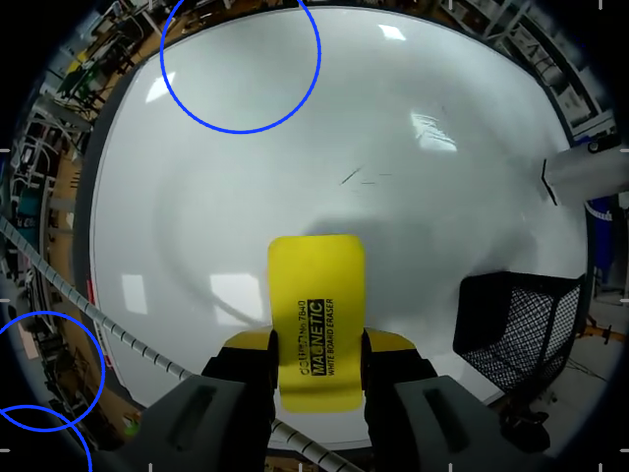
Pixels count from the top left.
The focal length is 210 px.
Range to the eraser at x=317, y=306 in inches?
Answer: approx. 3.6 in
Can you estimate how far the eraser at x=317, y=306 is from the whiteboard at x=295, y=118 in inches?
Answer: approx. 5.7 in
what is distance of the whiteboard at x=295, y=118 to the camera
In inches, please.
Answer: approx. 6.0 in
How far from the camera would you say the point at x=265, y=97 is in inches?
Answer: approx. 6.0 in
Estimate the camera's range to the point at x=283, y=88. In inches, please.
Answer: approx. 6.0 in
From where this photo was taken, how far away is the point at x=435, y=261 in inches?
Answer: approx. 5.7 in
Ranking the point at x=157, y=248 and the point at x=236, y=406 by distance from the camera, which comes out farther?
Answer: the point at x=157, y=248
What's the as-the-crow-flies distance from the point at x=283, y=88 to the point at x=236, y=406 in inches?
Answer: approx. 8.6 in
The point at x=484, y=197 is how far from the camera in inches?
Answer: approx. 5.7 in
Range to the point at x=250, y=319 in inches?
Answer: approx. 5.7 in
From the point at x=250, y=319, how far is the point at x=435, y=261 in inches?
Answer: approx. 6.0 in
